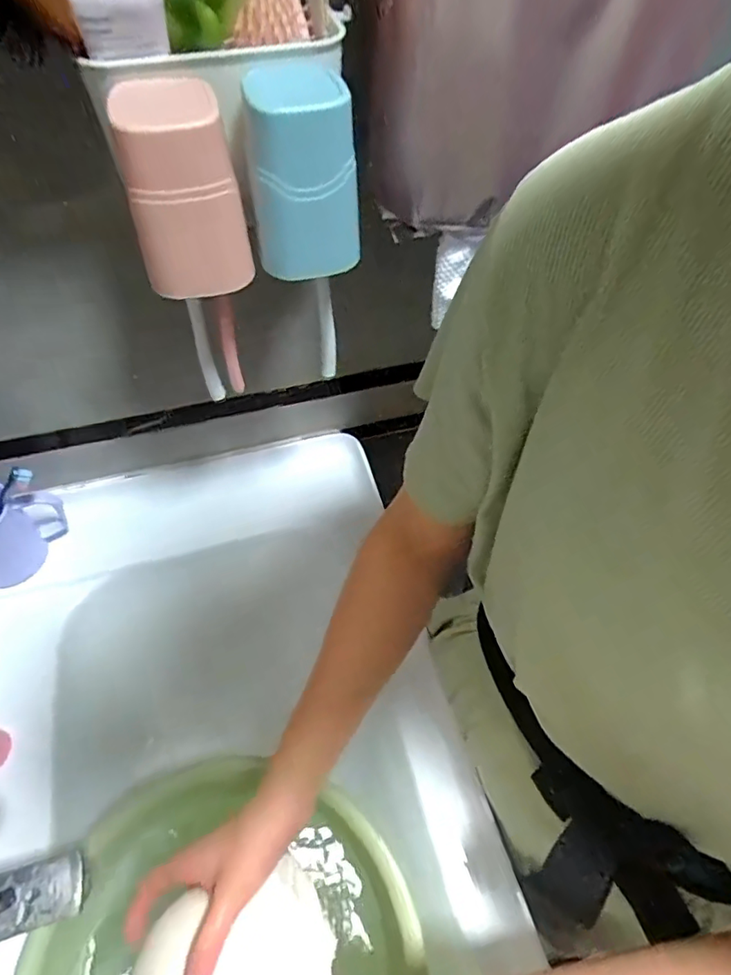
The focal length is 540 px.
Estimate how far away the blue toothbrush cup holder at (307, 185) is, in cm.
33.0
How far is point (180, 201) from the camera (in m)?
0.284
